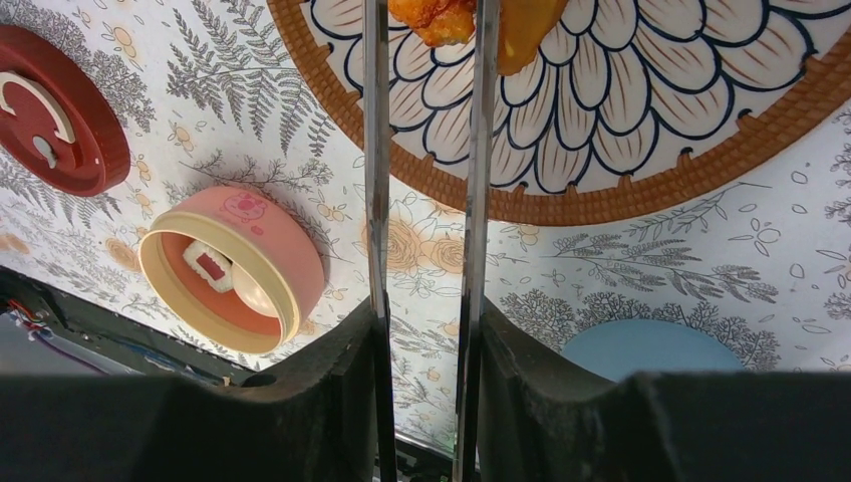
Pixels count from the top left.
- Which half, bottom or top, does the patterned dish @ column 651, row 105 occupy after the frame is given a three-quarter turn anticlockwise?
= bottom
- If this image were projected onto a see-through screen, is the salmon-pink bowl @ column 226, row 218 on the left or right for viewers behind the screen?
= right
